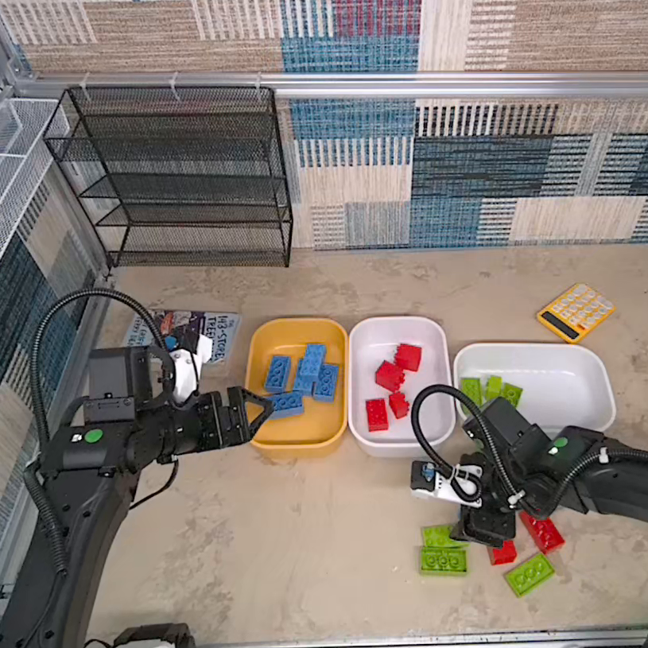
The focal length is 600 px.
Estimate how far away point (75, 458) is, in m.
0.531
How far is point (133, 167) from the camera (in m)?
1.112
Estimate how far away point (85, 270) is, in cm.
122.0
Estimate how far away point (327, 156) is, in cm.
110.9
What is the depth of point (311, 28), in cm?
91.8
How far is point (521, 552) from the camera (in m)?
0.848
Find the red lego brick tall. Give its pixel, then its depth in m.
(408, 357), 1.039 m
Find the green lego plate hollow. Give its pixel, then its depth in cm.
(433, 562), 83.1 cm
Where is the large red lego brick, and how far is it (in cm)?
(391, 377), 101.7 cm
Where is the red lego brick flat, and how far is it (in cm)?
(380, 412), 97.5 cm
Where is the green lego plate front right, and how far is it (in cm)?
(532, 573), 82.9 cm
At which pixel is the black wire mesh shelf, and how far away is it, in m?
(168, 176), 1.120 m
